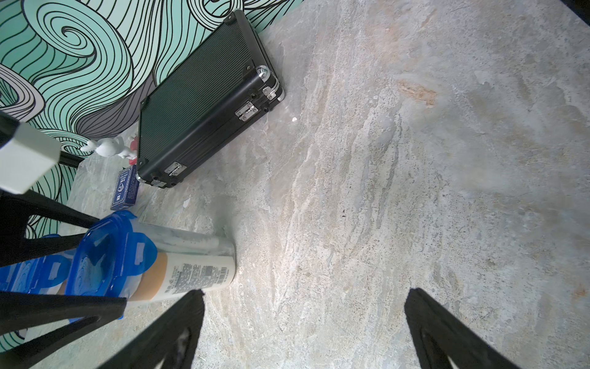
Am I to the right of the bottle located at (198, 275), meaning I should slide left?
Yes.
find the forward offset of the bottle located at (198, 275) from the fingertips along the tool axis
Approx. 10.7cm.
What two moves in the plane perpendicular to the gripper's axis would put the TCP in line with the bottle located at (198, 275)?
Left 12.0cm and down 11.0cm.
